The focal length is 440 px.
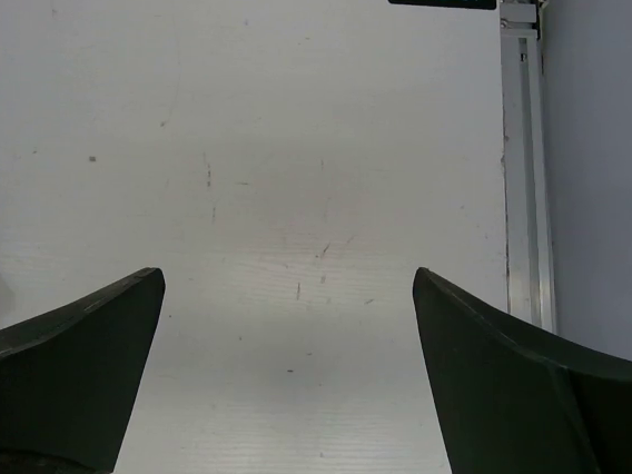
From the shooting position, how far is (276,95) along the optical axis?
16.49 inches

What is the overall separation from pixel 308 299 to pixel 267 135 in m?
0.159

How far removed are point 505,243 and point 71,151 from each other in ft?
1.362

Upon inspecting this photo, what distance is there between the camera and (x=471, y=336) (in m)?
0.103

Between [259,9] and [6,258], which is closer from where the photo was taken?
[6,258]

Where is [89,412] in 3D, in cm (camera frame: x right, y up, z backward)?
(-5.3, -4.1, -10.0)

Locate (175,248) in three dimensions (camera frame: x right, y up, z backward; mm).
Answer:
(-128, -11, -393)

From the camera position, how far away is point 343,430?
37.3 centimetres

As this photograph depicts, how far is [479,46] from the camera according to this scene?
0.435 metres

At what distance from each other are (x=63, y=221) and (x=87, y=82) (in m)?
0.138

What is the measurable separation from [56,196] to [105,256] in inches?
2.96

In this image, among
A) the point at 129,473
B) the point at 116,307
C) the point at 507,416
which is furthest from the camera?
the point at 129,473

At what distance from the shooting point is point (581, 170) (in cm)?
39.7

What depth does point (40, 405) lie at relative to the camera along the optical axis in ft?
0.268

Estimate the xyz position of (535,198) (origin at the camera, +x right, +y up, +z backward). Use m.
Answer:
(0.210, 0.037, -0.420)

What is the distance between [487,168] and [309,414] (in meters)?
0.277

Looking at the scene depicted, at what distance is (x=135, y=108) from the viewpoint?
412 millimetres

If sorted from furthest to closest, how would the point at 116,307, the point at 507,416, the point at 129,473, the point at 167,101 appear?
the point at 167,101, the point at 129,473, the point at 116,307, the point at 507,416

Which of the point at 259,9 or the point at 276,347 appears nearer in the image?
the point at 276,347

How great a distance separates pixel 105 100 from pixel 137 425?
0.987ft

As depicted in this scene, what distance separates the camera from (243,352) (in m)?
0.381

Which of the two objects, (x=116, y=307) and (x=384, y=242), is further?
(x=384, y=242)

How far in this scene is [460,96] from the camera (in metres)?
0.425
